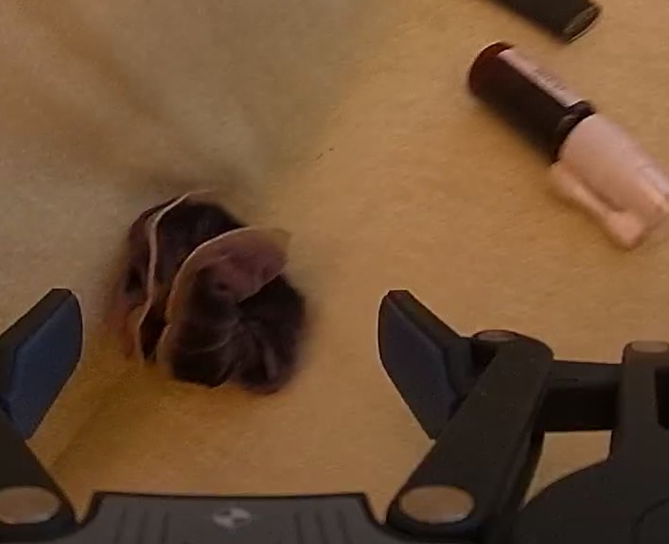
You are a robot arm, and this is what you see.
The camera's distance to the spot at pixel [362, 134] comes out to 267 millimeters.
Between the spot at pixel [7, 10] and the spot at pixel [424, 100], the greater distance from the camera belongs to the spot at pixel [424, 100].
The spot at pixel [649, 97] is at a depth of 237 millimeters.
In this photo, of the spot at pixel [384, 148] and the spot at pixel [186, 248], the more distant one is the spot at pixel [384, 148].
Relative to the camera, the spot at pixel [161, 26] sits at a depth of 181 millimeters.
